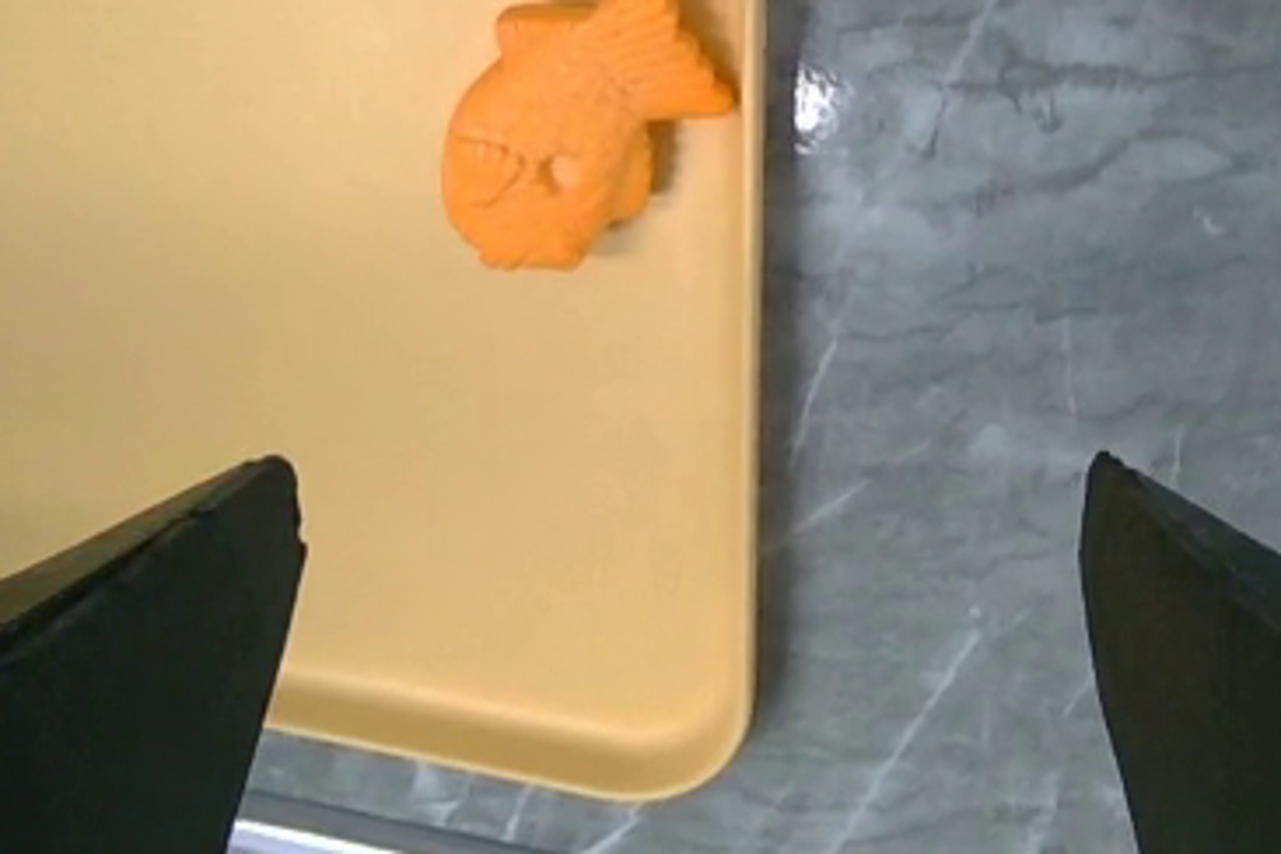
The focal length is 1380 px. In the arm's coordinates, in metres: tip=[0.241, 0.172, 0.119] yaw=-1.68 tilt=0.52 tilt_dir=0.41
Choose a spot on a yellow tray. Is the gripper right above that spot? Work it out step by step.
Yellow tray: at (40, 47)
Spot straight below the gripper: (872, 185)
Gap right in the image ≈ -0.169 m
Gap up in the image ≈ 0.017 m
Image right, in the arm's axes = (cos(yaw), sin(yaw)) = (cos(-1.68), sin(-1.68)) = (-0.109, -0.994)
Image up, in the arm's axes = (-sin(yaw), cos(yaw)) = (0.994, -0.109)
Move = gap right × image right + gap up × image up = -0.169 × (-0.109, -0.994) + 0.017 × (0.994, -0.109) = (0.035, 0.166) m
New position = tip + move = (0.241, 0.172) + (0.035, 0.166) = (0.276, 0.338) m
Distance to move = √(0.035² + 0.166²) = 0.170 m
Lined up (within 0.02 m)? 0.170 ≥ 0.02, so no
